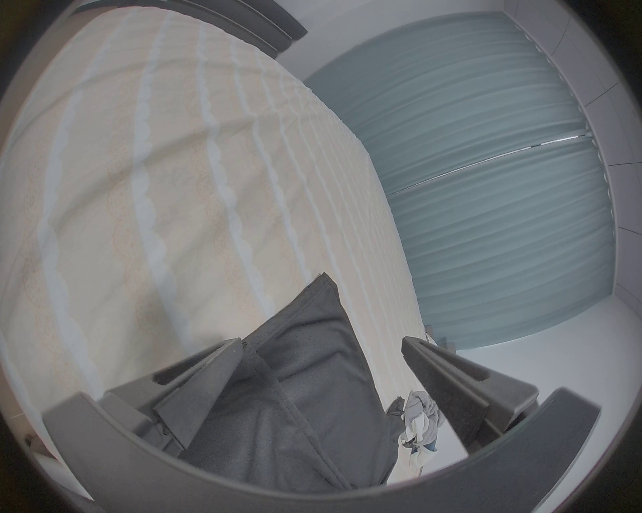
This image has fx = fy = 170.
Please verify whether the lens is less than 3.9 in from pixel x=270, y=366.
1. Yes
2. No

2.

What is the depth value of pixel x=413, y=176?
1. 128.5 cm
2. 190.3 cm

1.

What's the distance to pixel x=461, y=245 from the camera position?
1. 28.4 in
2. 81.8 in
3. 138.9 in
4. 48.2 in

4.

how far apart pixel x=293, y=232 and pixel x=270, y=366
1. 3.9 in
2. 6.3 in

2.

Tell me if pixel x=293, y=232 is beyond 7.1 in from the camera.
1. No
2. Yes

2.

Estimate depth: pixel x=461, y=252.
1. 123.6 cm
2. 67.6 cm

1.

